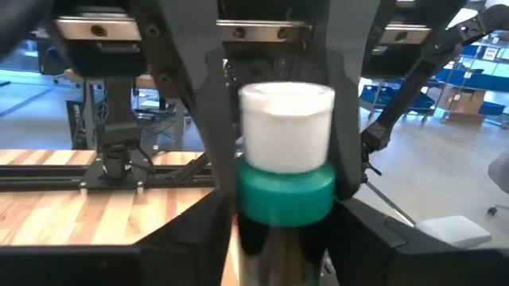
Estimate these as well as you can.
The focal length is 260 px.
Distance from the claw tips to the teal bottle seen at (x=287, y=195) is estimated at 3.5 cm.
